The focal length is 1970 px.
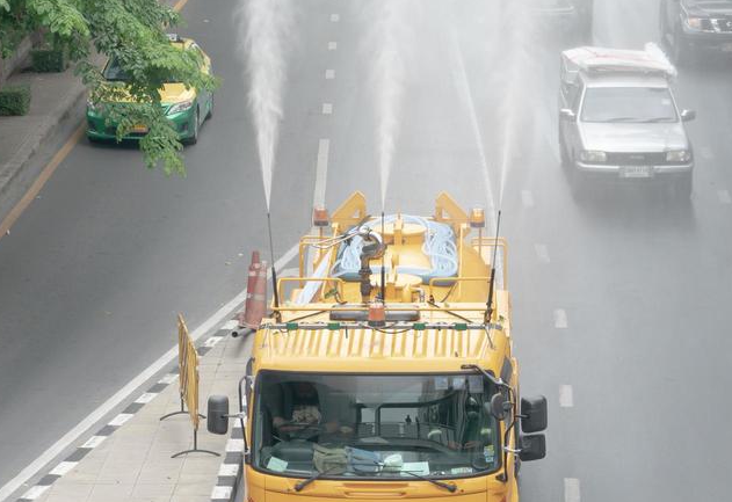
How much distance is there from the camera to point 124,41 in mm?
28418

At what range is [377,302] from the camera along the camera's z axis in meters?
19.9

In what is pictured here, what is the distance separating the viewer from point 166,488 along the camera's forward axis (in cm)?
2287

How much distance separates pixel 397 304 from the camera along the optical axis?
778 inches

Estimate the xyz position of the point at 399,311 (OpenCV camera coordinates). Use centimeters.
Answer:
(32, 57, 1873)

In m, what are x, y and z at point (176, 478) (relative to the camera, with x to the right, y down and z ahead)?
(-2.22, 2.67, 23.19)

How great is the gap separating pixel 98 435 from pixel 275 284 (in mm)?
5750

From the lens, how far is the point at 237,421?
25.3 metres

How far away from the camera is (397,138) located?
37931 millimetres

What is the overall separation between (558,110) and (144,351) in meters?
13.2

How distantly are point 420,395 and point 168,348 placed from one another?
10741mm

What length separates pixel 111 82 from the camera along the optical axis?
30.2 m

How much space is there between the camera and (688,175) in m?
34.3

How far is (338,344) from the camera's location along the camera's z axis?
59.5 ft

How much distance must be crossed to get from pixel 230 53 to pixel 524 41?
6.78 metres

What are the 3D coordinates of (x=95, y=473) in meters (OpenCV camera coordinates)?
(-3.20, 2.63, 23.33)
